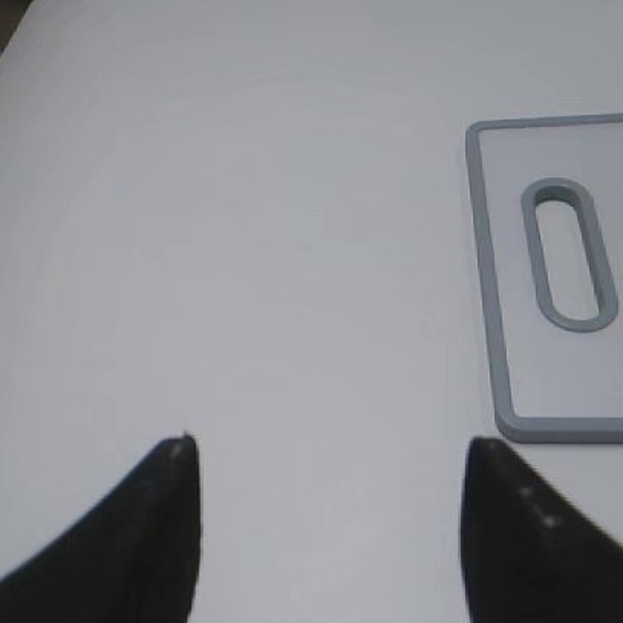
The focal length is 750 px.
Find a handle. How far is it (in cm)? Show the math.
Location: (545, 190)
Endpoints: (531, 264), (604, 246)
Span in the image = √((604 - 531)² + (264 - 246)²) = 75 px
Real span ≈ 4.2 cm
Depth = focal length × real span / span in the image = 750 × 4.2 / 75 = 42.0 cm
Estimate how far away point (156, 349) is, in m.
0.41
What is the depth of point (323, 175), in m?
0.49
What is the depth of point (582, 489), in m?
0.34
